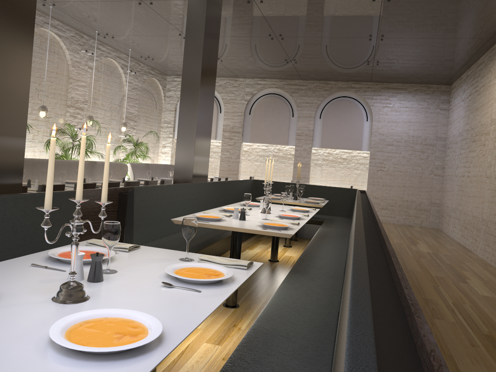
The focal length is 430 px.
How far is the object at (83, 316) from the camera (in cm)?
127.5
